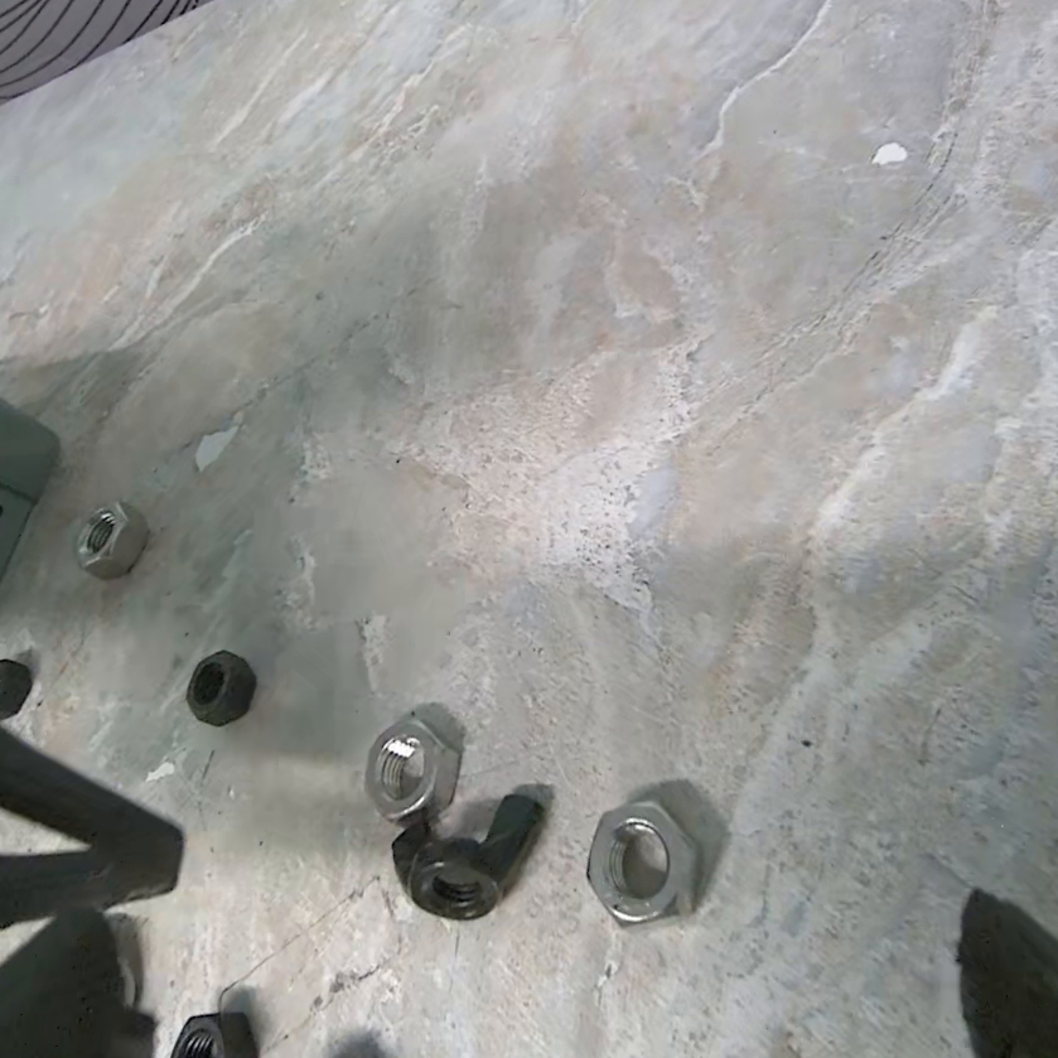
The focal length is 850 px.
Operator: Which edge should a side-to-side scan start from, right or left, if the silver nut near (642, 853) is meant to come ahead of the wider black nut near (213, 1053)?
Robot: Right.
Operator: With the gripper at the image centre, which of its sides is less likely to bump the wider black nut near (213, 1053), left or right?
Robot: Right.
